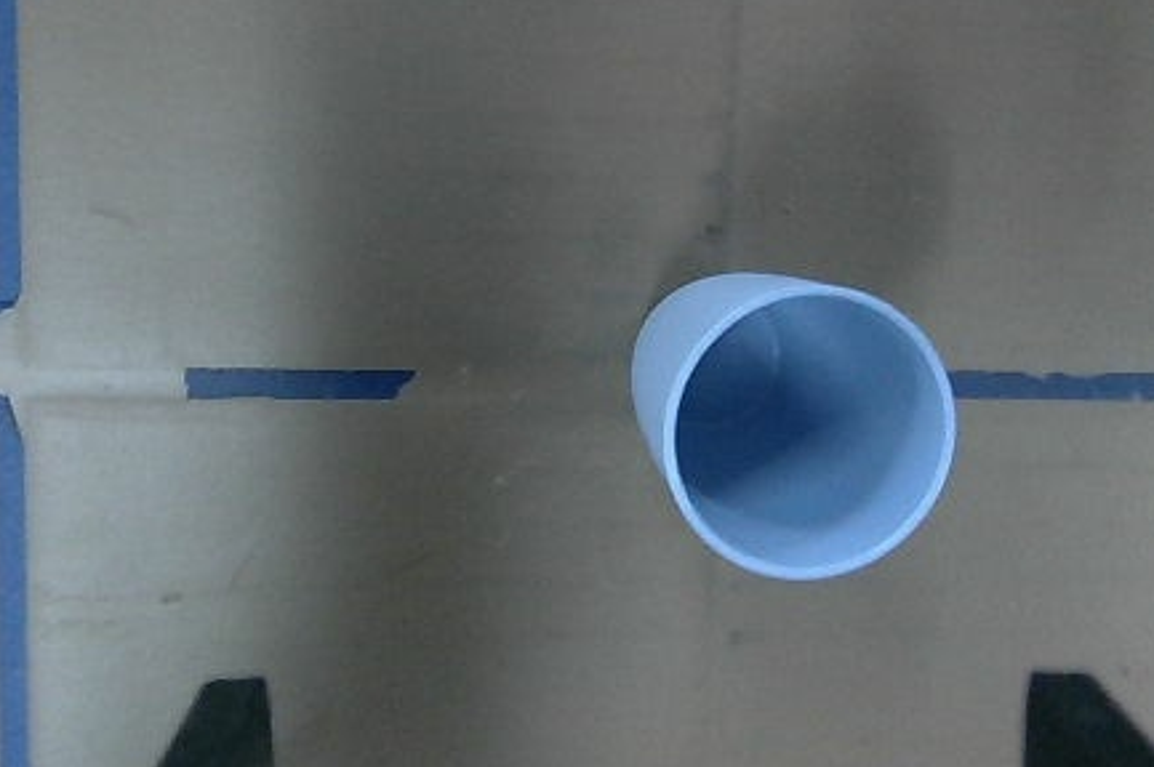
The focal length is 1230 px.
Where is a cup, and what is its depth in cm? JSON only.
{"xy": [792, 398], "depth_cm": 42.1}
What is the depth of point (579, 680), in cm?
43.3
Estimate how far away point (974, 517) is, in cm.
44.5
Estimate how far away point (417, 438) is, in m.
0.417
